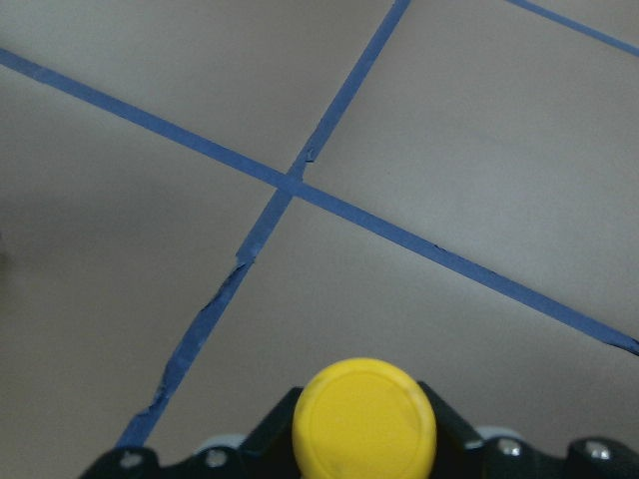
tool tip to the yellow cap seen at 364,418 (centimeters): 4.6
